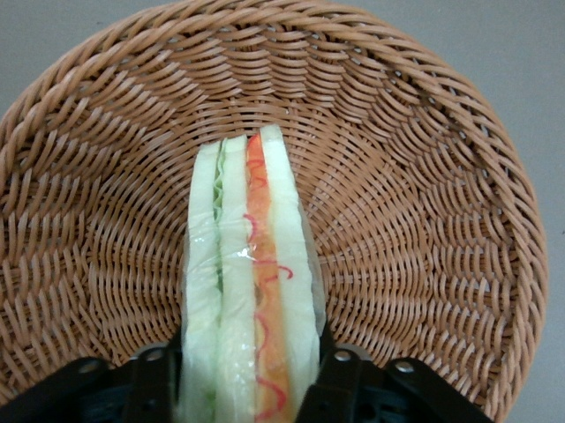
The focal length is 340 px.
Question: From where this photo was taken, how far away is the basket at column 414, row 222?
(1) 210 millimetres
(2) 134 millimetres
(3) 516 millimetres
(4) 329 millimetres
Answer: (1)

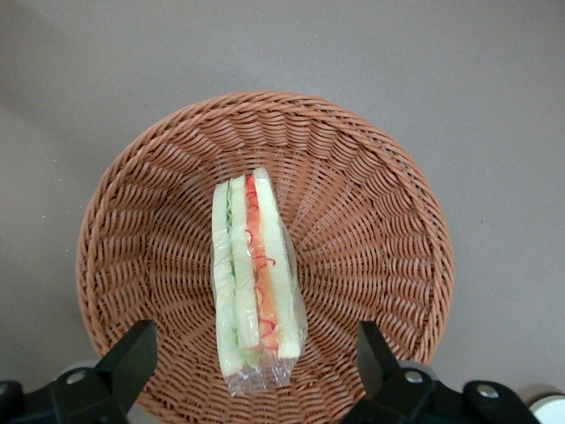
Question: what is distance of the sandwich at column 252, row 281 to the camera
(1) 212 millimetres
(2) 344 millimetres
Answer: (1)

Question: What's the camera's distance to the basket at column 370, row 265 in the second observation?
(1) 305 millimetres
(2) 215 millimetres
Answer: (1)

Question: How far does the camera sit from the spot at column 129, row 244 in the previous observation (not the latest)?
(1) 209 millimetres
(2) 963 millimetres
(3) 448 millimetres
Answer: (1)

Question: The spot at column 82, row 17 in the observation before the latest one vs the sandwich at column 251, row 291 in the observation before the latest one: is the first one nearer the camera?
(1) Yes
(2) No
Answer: (2)

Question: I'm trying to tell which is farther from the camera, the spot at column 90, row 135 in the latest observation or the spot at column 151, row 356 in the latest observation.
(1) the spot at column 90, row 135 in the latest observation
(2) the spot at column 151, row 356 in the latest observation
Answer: (1)

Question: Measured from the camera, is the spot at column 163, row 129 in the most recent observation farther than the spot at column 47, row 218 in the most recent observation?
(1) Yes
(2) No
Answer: (2)

